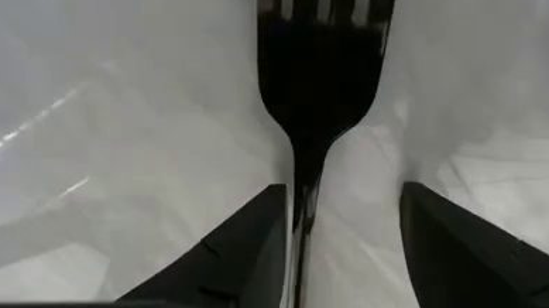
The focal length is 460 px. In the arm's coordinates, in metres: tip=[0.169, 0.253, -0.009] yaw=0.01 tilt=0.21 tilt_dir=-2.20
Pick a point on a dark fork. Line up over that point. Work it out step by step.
Dark fork: at (318, 55)
Going straight down, the gripper lands at: (358, 177)
Error right in the image ≈ -0.010 m
Error up in the image ≈ 0.034 m
Image right, in the arm's axes = (cos(yaw), sin(yaw)) = (cos(0.01), sin(0.01)) = (1.000, 0.010)
Image up, in the arm's axes = (-sin(yaw), cos(yaw)) = (-0.010, 1.000)
Move = error right × image right + error up × image up = -0.010 × (1.000, 0.010) + 0.034 × (-0.010, 1.000) = (-0.010, 0.034) m
Goal = tip + move = (0.169, 0.253) + (-0.010, 0.034) = (0.159, 0.287) m
Distance to move = √((-0.010)² + 0.034²) = 0.035 m
Lined up to begin with (within 0.02 m)? 0.035 ≥ 0.02, so no
